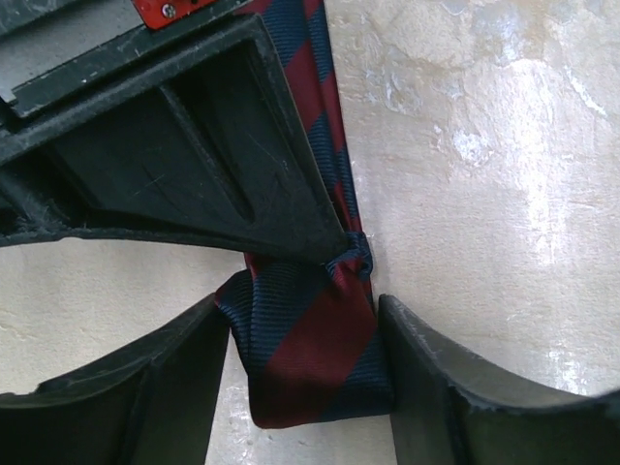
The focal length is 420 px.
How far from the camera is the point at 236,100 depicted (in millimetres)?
94

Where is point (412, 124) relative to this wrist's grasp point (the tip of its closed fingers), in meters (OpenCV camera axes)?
(0.041, -0.066, 0.008)

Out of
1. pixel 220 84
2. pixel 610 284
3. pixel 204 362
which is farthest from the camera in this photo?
pixel 610 284

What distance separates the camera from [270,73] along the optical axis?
87 mm

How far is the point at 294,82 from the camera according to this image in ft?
0.520

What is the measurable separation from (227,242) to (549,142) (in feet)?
0.386

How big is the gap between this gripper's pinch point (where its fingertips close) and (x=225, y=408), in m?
0.056

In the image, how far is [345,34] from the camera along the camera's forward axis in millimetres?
164

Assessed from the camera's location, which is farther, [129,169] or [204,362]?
[204,362]

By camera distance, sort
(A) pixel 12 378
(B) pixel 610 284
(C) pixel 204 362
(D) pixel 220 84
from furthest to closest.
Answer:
(A) pixel 12 378 → (B) pixel 610 284 → (C) pixel 204 362 → (D) pixel 220 84

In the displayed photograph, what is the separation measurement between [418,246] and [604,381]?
3.02 inches

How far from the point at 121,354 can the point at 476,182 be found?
0.411 ft

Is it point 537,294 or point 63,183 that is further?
point 537,294

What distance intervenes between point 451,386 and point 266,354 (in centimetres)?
6.5

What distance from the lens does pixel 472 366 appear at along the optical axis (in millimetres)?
82

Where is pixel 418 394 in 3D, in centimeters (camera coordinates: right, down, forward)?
(2.3, 3.5, 8.8)

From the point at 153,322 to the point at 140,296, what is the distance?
1.2 cm

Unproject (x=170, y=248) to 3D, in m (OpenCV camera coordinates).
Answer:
(-0.057, 0.007, 0.173)

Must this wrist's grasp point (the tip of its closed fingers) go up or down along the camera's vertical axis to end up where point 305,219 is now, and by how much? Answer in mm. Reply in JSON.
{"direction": "up", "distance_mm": 29}

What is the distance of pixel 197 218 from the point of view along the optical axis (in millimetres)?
108

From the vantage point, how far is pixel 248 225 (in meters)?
0.113

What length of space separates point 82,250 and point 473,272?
0.160 metres

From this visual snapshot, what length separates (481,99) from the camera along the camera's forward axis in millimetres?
152

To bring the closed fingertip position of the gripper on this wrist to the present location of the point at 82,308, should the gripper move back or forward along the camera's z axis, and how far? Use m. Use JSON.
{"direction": "forward", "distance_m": 0.032}

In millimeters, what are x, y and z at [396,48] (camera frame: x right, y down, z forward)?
(33, -71, 159)

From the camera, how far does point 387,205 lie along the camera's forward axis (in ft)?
0.512

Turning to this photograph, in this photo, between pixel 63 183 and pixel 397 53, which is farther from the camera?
pixel 397 53
